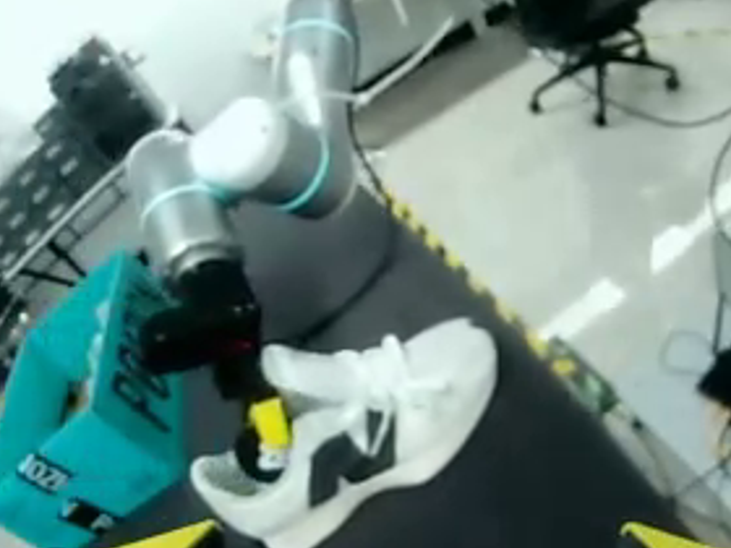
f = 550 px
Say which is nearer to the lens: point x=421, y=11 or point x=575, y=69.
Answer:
Point x=575, y=69
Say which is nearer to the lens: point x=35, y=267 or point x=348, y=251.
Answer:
Point x=348, y=251
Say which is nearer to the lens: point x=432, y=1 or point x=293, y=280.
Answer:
Point x=293, y=280
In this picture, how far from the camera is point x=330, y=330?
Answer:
0.68 m
